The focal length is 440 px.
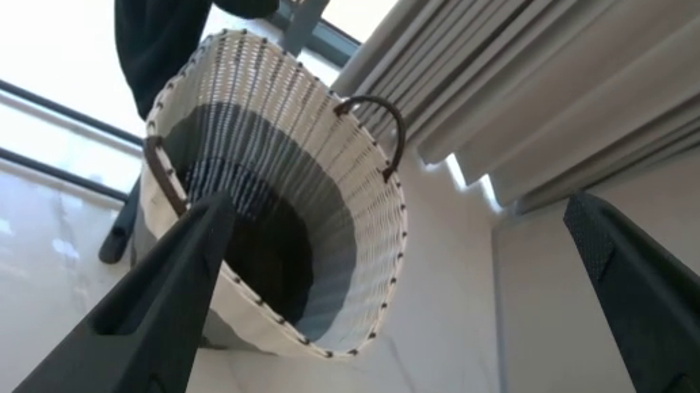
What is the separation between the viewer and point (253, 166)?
92.0cm

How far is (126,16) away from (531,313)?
1251mm

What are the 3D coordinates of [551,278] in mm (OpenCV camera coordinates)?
(609, 248, 1301)

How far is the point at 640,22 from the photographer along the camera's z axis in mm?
1043

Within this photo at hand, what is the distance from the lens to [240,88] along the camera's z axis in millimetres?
815

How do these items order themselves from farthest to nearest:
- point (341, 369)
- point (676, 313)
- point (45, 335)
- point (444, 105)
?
point (444, 105)
point (341, 369)
point (45, 335)
point (676, 313)

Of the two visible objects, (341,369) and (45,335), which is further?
(341,369)

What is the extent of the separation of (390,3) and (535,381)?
3.877 ft

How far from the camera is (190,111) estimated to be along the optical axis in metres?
0.766

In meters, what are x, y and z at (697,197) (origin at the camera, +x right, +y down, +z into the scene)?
(0.884, 0.001, 1.080)

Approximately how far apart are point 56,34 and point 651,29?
4.649ft

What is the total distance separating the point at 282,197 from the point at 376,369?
497mm

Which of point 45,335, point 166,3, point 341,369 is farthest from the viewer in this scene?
point 341,369

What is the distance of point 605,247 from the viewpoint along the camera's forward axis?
6.02 inches

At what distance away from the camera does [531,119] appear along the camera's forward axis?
1337 mm

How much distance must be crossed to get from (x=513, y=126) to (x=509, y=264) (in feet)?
1.494

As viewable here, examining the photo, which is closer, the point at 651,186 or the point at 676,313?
the point at 676,313

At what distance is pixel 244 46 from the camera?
75.4 cm

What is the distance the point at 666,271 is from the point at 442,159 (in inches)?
53.96

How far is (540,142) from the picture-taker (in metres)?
1.374

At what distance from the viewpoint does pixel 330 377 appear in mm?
1012

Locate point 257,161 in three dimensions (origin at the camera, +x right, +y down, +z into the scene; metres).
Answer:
(-0.190, -0.071, 0.913)

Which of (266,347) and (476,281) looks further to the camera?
(476,281)
